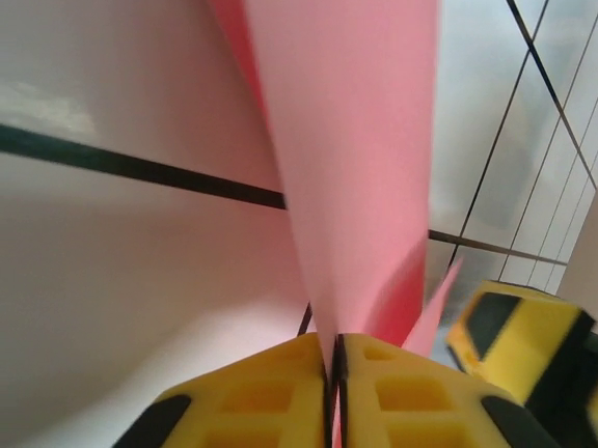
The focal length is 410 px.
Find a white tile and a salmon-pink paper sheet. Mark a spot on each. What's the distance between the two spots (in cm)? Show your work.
White tile: at (550, 184), depth ≈ 31.3 cm
Salmon-pink paper sheet: at (343, 22), depth ≈ 9.4 cm
Gap in the image plane ≈ 16.9 cm
Depth gap = 31.3 − 9.4 = 21.9 cm
Total distance = √(gap in the image plane² + depth gap²) = √(16.9² + 21.9²) = 27.7 cm
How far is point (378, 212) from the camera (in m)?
0.13
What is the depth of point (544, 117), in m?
0.25
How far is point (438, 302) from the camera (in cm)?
20.6
